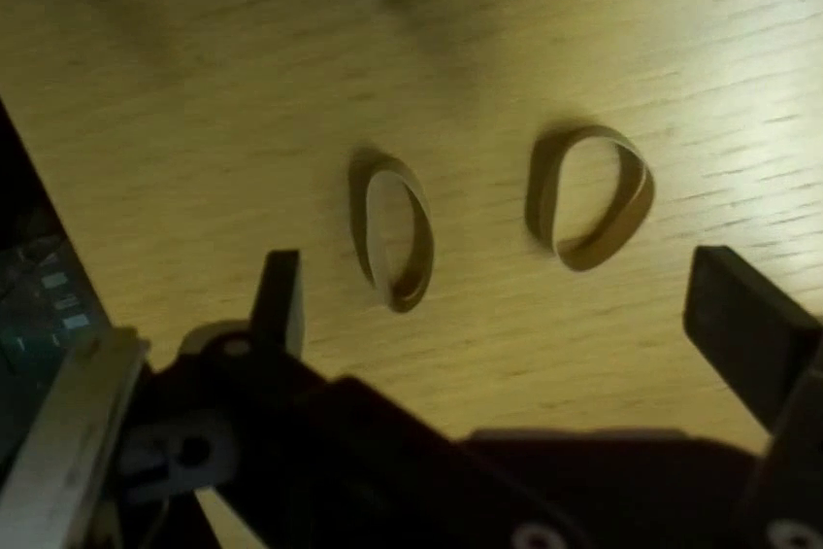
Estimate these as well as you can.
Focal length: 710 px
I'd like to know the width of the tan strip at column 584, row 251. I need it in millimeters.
45 mm
